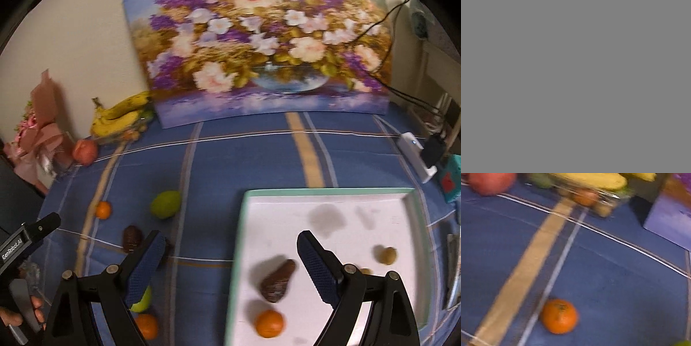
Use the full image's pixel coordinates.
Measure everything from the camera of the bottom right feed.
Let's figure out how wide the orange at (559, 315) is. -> My estimate is 3.8cm.
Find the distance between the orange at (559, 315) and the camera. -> I'd estimate 23.7cm.
